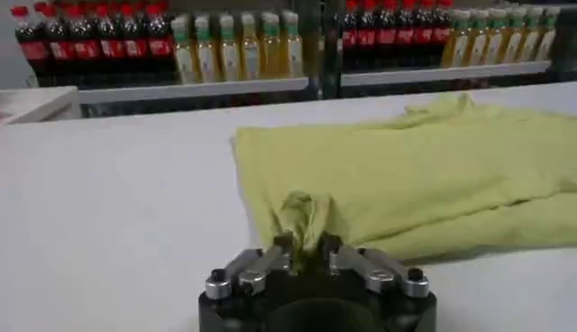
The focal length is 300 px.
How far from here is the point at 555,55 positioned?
3.837 feet

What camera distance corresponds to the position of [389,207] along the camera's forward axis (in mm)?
272

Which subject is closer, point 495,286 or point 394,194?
point 495,286

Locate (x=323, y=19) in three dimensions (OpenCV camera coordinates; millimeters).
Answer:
(101, -450, 886)

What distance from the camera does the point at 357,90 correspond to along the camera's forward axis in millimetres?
1285

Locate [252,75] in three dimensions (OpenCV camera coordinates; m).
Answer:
(-0.125, -0.323, 1.018)

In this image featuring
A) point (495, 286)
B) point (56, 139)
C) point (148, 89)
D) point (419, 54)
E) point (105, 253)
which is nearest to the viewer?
point (495, 286)

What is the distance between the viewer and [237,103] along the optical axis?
118.4 centimetres

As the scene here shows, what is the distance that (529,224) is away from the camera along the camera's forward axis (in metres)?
0.242

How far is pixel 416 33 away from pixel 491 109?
2.260 ft

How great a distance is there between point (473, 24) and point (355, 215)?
117.4 cm

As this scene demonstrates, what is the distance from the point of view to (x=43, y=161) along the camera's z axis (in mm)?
366

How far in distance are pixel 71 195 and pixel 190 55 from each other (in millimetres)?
775

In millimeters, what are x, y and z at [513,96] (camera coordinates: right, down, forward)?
(437, -142, 575)

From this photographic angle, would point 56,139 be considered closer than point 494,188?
No

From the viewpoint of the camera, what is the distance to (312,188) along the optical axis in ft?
0.997

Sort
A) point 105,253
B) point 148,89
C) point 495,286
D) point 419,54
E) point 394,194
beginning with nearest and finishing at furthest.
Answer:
point 495,286 → point 105,253 → point 394,194 → point 148,89 → point 419,54

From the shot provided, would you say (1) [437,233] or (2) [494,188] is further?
(2) [494,188]

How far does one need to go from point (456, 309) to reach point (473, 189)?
0.508 ft

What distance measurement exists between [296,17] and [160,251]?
0.958m

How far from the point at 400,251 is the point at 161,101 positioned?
115.9cm

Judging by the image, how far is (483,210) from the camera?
27.0cm

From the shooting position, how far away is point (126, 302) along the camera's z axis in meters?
0.188
